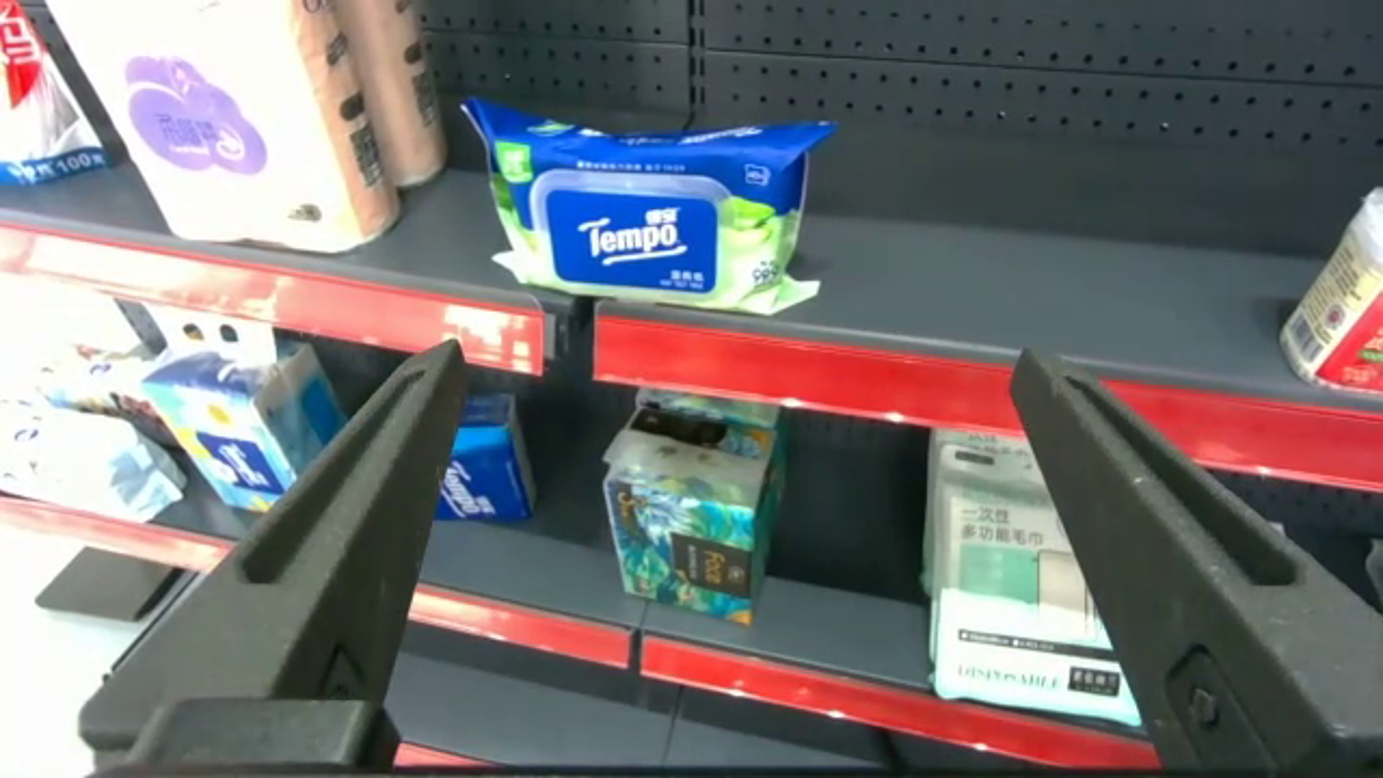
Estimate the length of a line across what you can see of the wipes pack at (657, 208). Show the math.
Physical size ≈ 17.0 cm
Edge pixels: (496, 198), (797, 218)
Size in pixels = √((797 - 496)² + (218 - 198)²) = 302 px
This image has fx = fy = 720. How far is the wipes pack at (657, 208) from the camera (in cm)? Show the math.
Depth = focal length × physical size / size in pixels = 720 × 17.0 / 302 = 40.5 cm
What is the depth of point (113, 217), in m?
0.514
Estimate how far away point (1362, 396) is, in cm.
35.1
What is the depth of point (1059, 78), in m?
0.558
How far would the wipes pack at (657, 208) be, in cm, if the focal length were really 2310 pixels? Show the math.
Depth = focal length × physical size / size in pixels = 2310 × 17.0 / 302 = 130.0 cm
